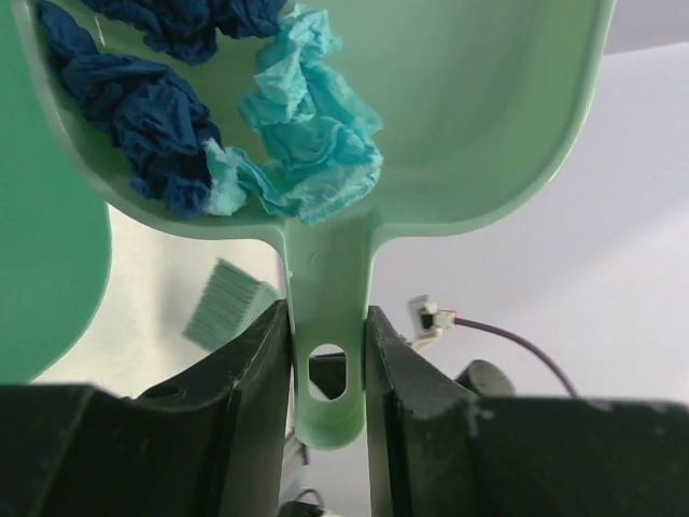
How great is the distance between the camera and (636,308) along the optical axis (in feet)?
2.60

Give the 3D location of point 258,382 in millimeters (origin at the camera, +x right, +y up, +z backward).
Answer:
(-18, -26, -91)

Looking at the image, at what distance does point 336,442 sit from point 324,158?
3.73 inches

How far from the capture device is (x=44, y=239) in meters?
0.18

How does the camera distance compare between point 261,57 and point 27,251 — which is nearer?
point 261,57

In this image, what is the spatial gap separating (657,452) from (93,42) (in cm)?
12.9

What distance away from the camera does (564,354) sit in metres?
0.84

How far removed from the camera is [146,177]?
104mm

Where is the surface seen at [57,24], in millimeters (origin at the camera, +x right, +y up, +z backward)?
(-65, 55, -96)

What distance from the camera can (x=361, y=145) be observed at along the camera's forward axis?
3.95 inches

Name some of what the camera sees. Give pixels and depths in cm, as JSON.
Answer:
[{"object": "dustpan", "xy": [463, 119], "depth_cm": 13.1}]

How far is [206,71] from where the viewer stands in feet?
0.39

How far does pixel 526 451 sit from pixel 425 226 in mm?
89

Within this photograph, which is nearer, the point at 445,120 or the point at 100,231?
the point at 445,120

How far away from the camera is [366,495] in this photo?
3.216ft

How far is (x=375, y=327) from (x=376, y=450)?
42mm

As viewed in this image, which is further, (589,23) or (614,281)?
(614,281)

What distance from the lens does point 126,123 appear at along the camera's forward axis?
10.0 centimetres
